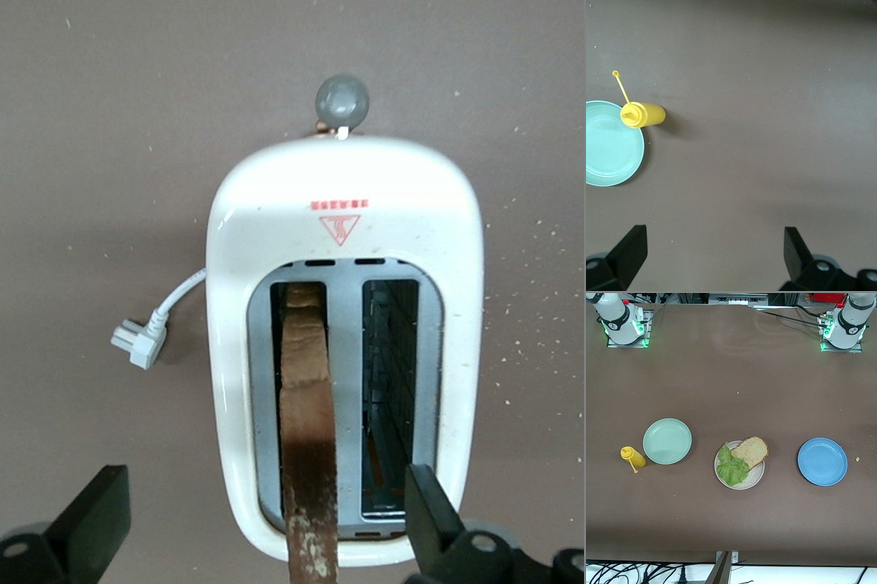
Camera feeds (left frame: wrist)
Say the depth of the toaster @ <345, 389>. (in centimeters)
22.6 cm
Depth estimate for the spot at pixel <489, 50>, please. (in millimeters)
326 mm
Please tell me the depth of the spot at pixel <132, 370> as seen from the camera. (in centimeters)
39.9 cm
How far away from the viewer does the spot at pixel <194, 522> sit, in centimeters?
43.9 cm
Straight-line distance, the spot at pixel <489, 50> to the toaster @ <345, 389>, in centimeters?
26.3 cm
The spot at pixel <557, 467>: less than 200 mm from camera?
No
